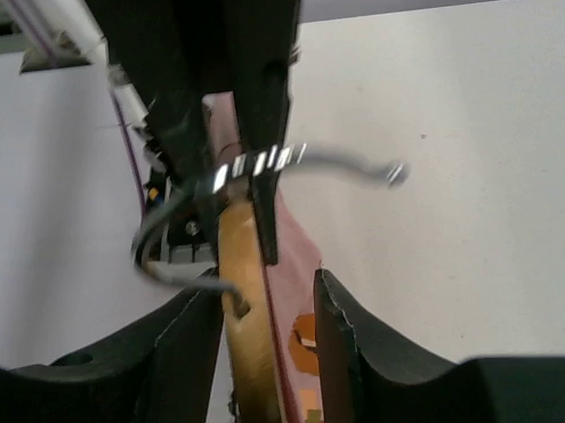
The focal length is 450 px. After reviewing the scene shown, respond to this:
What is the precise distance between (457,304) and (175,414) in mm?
460

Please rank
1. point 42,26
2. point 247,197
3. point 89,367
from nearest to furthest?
point 89,367 → point 247,197 → point 42,26

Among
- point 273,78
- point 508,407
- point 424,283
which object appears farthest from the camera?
point 424,283

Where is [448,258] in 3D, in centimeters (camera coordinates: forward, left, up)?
(51.7, -19.3, -5.5)

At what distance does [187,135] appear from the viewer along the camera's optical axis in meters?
0.151

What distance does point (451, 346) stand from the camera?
0.467 meters

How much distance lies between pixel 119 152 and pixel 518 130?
1.832 ft

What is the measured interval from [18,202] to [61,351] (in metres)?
0.242

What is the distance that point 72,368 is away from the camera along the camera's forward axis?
0.066m

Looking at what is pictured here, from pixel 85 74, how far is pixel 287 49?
2.349 feet

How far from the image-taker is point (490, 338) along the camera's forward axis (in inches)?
18.37

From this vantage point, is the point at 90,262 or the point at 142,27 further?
the point at 90,262

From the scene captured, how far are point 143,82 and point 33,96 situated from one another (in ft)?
2.353

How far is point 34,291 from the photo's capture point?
56.0 cm

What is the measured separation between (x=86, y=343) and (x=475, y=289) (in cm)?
45.1

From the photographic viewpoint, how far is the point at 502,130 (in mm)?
598

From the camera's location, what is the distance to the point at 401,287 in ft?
1.658

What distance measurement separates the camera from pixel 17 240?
0.602m

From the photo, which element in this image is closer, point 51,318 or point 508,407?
point 508,407

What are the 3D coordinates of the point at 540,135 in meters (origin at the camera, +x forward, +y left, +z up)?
(0.587, -0.342, 0.101)

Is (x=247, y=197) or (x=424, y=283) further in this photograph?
(x=424, y=283)

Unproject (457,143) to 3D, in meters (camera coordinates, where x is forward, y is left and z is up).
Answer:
(0.596, -0.234, 0.091)

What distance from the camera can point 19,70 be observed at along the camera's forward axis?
77.3 centimetres
